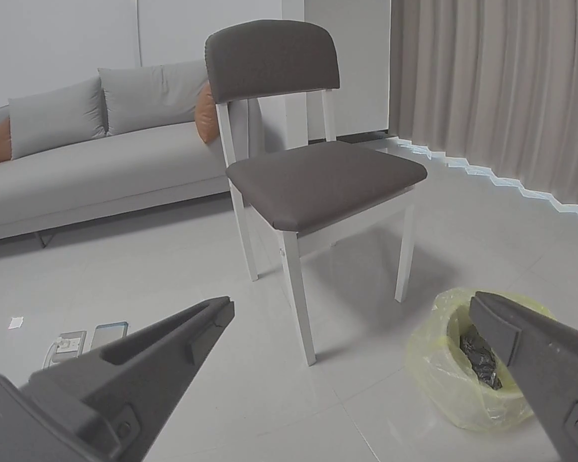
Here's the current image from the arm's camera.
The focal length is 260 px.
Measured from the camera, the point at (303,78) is 25.6 inches away.
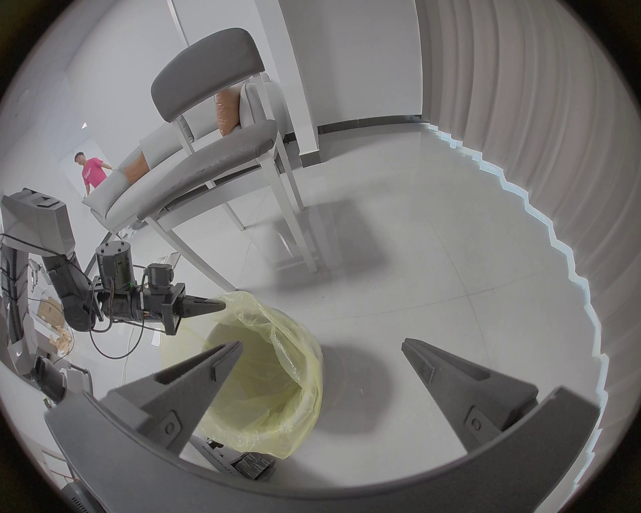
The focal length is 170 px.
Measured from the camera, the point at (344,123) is 56.8 inches away.
